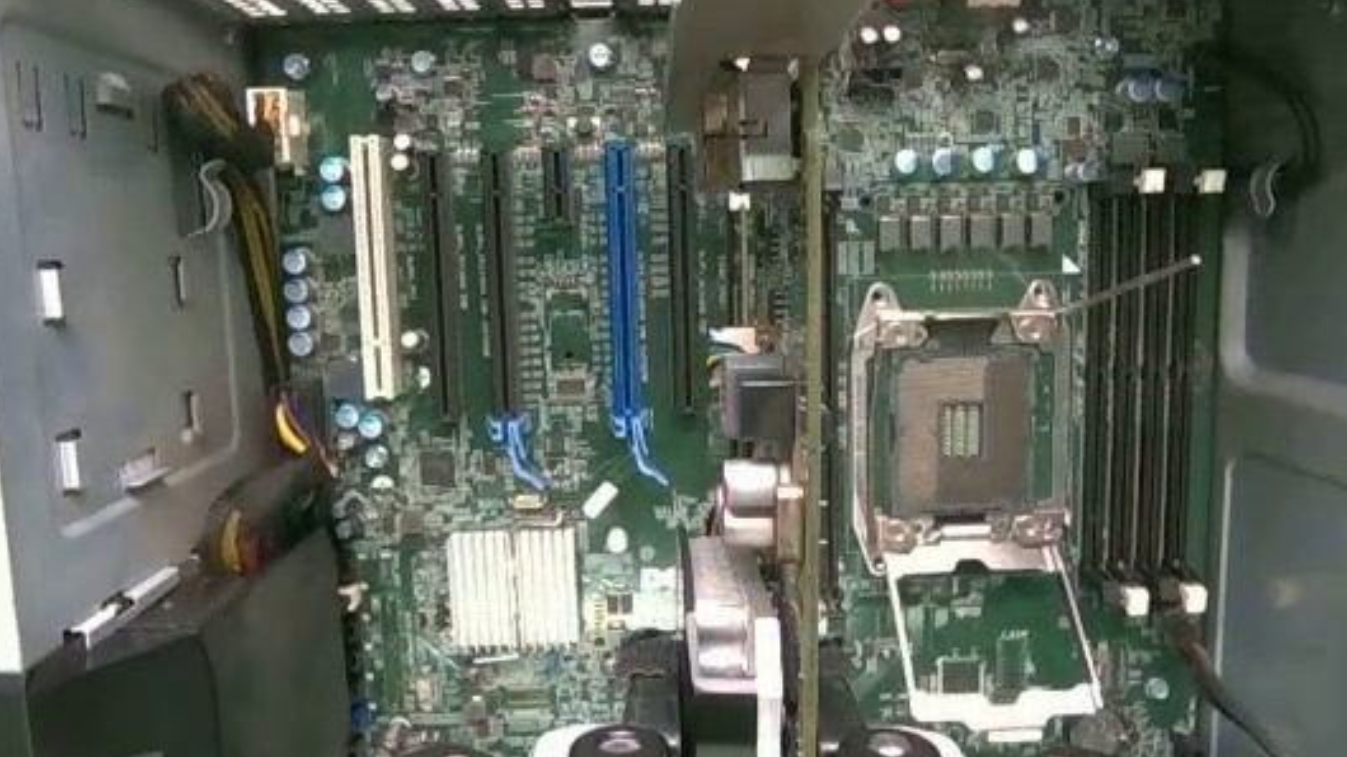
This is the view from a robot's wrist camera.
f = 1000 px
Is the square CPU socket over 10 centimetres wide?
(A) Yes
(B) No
(B) No
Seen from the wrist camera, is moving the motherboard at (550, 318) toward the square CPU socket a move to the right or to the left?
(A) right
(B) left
(A) right
